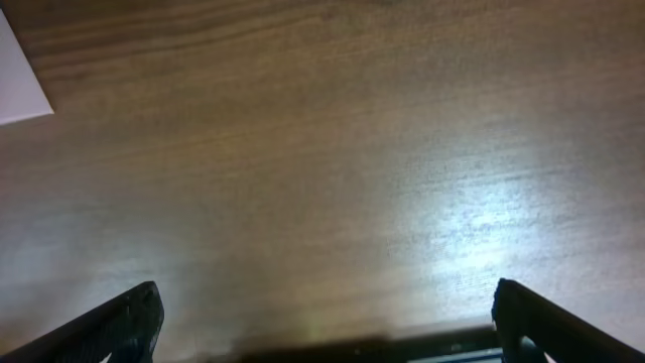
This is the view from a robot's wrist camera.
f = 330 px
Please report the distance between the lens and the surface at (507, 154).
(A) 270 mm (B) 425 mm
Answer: A
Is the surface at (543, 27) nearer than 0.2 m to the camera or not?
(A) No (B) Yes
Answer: A
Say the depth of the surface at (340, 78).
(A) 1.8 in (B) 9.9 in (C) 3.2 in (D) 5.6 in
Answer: B
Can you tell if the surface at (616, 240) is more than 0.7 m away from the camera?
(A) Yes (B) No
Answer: B
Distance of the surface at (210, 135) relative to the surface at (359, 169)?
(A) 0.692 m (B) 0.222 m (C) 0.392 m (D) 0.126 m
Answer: D
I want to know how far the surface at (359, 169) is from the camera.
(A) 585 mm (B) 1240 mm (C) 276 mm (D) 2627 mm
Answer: C
